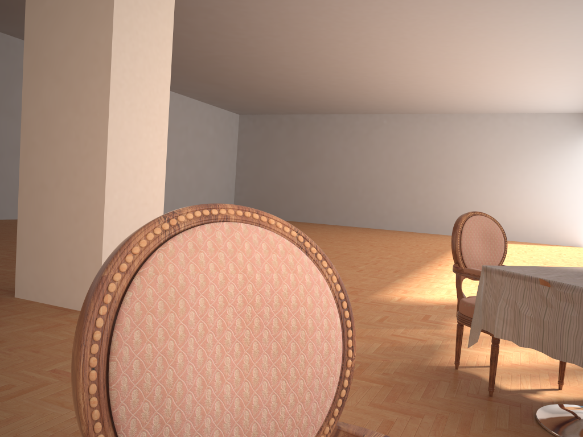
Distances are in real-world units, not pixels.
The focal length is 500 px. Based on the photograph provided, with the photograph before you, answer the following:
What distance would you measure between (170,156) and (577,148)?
12.5 metres

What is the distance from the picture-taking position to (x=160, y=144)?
4.09m

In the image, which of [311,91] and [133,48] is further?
[311,91]

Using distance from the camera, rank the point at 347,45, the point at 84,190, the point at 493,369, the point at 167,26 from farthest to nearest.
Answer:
the point at 347,45, the point at 167,26, the point at 84,190, the point at 493,369

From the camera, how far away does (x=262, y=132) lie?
63.9 feet

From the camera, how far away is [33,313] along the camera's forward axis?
3.57m

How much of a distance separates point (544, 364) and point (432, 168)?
1434 centimetres

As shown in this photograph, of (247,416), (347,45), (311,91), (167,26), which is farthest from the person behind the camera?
(311,91)

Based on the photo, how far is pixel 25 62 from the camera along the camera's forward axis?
3.89 m

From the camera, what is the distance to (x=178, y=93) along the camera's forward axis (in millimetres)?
16302

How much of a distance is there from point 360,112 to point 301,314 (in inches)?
692

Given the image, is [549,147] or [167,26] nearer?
[167,26]

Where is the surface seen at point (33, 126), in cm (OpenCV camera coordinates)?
(-197, -76, 387)

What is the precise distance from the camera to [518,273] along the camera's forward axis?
222 centimetres

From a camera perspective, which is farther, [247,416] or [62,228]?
[62,228]

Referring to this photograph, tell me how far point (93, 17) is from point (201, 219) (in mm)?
3528

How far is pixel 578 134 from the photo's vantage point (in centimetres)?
1511

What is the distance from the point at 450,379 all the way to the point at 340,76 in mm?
10818

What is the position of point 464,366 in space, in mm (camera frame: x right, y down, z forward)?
(1037, 851, 3021)

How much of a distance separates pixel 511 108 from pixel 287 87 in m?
6.79

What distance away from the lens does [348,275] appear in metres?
6.38

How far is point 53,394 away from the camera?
88.0 inches

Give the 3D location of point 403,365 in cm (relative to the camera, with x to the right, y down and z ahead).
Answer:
(66, 83, 297)
